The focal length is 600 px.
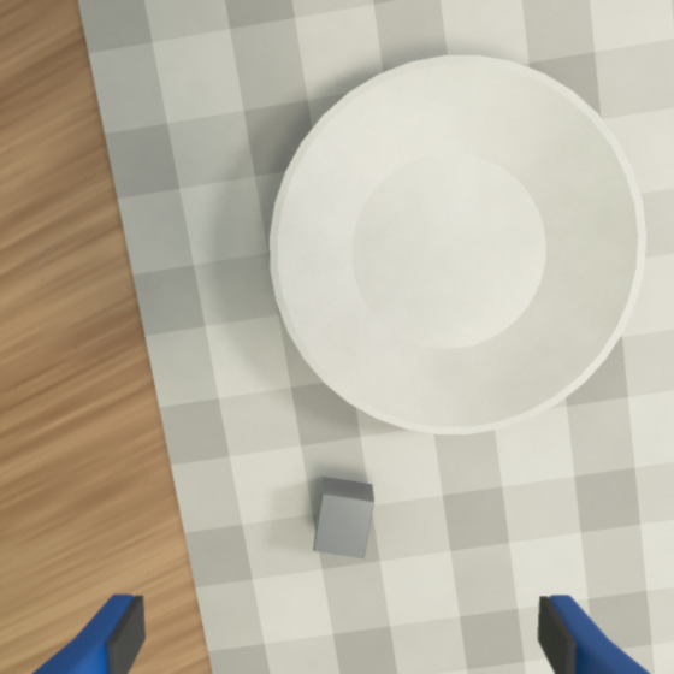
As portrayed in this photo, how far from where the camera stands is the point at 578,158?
8.93 inches

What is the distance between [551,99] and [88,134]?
0.595 ft

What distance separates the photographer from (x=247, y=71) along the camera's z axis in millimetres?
239

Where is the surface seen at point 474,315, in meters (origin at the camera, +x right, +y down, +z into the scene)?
(0.057, -0.009, 0.247)

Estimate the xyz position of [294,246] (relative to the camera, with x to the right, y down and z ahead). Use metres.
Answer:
(-0.016, -0.035, 0.230)

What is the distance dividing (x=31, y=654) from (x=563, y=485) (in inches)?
9.90

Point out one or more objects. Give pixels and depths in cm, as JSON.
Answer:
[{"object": "plate", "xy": [457, 244], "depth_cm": 24.3}, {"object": "block", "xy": [343, 518], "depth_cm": 24.3}]

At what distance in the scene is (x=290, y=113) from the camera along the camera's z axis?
241mm

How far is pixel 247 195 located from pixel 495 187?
0.328 ft

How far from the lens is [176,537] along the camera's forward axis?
0.267 meters

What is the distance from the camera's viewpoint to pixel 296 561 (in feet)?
0.873

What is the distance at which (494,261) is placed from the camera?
0.244 m

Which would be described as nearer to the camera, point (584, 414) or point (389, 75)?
point (389, 75)

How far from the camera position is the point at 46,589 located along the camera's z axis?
0.271 metres

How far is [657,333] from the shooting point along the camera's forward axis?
0.824ft

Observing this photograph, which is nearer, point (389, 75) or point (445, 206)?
point (389, 75)

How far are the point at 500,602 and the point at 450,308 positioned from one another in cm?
13.4

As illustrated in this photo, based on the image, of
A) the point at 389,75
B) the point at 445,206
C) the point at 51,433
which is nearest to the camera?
the point at 389,75
